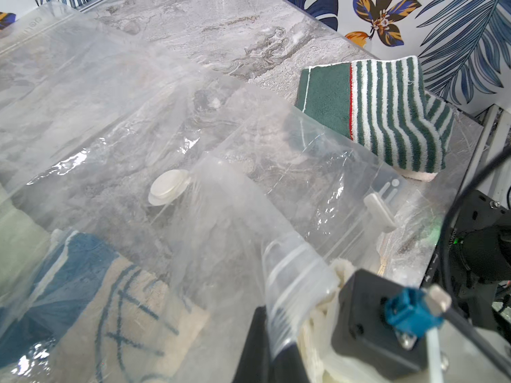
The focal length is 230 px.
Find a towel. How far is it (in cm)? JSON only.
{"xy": [366, 98], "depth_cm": 35.0}
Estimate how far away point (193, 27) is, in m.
0.438
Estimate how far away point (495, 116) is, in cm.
44.1
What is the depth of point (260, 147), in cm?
35.9
